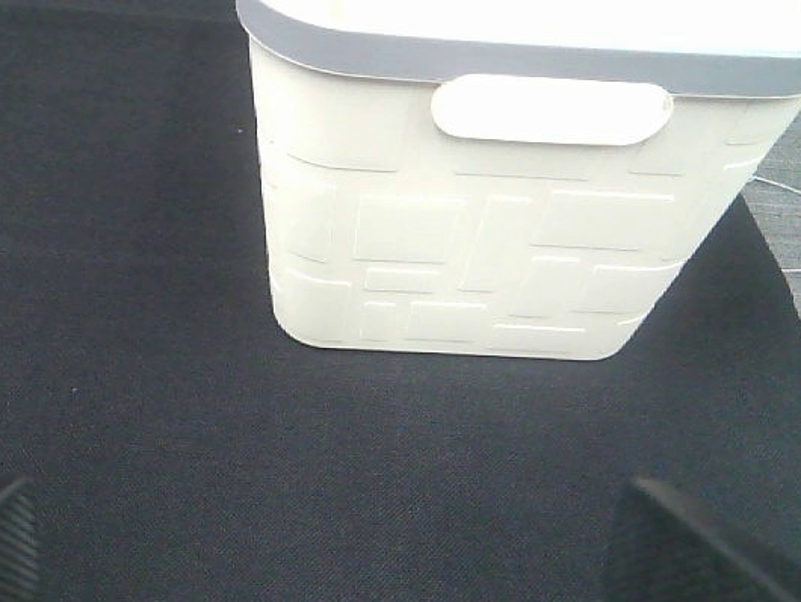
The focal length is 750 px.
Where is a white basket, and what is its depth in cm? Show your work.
Location: (507, 229)
Edges: (262, 179), (748, 179)
Apparent span = 748 - 262 = 486 px
Actual span: about 20.5 cm
Depth = focal length * actual span / apparent span = 750 * 20.5 / 486 = 31.6 cm
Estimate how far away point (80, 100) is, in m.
0.541
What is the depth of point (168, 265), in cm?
44.9
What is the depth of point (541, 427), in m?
0.394
